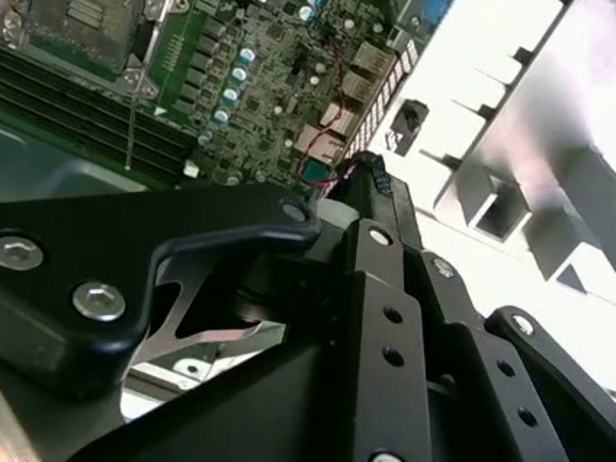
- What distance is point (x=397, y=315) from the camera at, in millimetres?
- 98 millimetres
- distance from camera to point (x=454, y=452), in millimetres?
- 84 millimetres
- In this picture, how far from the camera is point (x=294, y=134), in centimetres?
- 35.6 centimetres
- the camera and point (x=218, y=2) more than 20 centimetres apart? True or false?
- True
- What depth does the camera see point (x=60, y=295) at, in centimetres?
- 7.5 centimetres
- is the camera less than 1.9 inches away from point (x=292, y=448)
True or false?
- False
